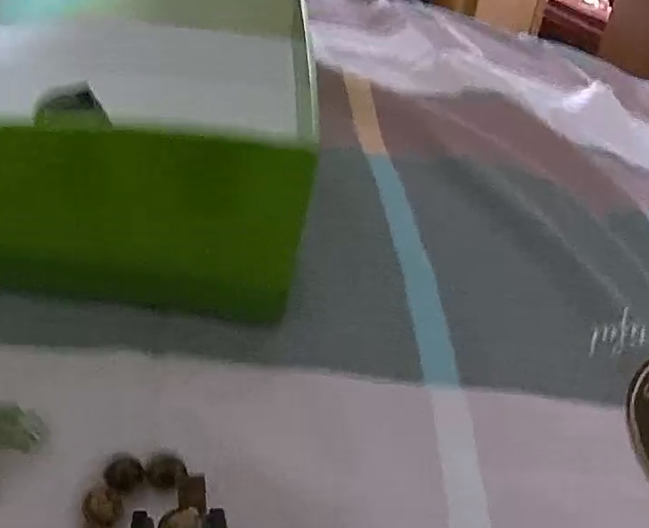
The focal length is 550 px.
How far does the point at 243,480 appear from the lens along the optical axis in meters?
0.150

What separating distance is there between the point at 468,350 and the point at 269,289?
85 mm

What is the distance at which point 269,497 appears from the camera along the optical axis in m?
0.148

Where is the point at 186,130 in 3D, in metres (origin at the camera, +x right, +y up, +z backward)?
(-0.035, 0.037, -0.143)

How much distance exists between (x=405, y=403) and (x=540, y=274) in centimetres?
12.3

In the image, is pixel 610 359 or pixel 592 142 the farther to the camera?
pixel 592 142

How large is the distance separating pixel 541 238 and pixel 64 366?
0.243m

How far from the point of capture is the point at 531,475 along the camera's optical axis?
0.177 meters

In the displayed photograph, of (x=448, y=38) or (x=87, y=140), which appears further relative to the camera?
(x=448, y=38)

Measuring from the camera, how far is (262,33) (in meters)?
0.317

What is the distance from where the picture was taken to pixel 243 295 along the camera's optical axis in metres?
0.185

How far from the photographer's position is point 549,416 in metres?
0.199

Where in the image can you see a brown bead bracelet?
(99, 513)

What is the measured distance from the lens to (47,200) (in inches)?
6.05

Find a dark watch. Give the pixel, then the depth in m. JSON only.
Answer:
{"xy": [70, 100], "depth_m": 0.236}

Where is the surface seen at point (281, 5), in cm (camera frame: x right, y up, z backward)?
(-1.6, 15.6, -30.7)

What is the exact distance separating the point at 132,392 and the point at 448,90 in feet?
1.123

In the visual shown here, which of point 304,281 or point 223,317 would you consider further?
point 304,281

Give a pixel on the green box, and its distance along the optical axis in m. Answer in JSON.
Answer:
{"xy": [12, 217], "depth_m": 0.157}

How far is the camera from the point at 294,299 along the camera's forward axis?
210 mm
